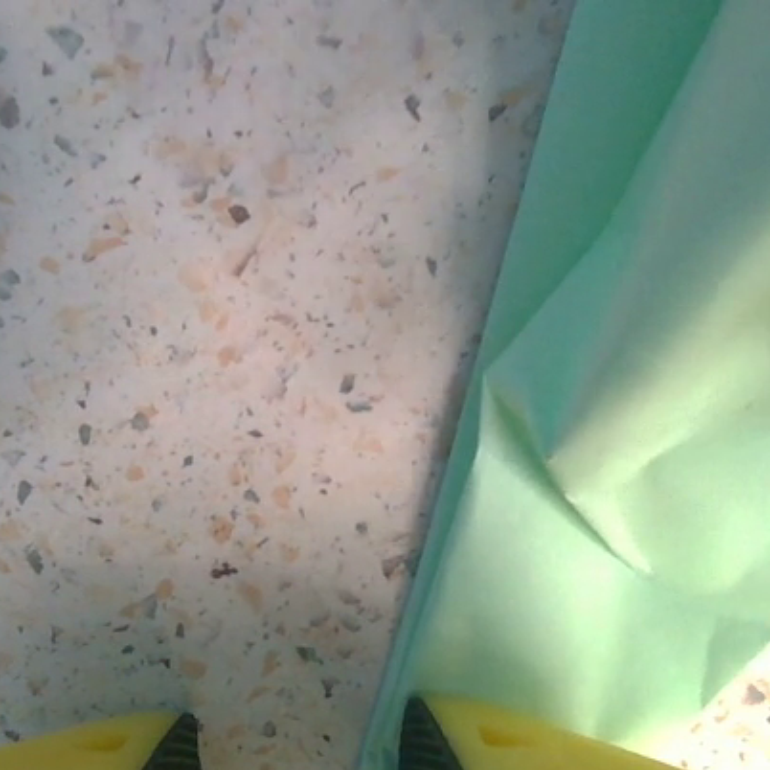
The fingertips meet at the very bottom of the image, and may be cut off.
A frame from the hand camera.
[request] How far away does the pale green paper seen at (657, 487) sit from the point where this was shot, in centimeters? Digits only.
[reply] 8.2
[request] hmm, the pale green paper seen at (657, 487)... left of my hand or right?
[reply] right
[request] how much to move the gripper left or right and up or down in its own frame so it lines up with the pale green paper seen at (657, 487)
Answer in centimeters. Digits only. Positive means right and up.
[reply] [4.0, 3.3]
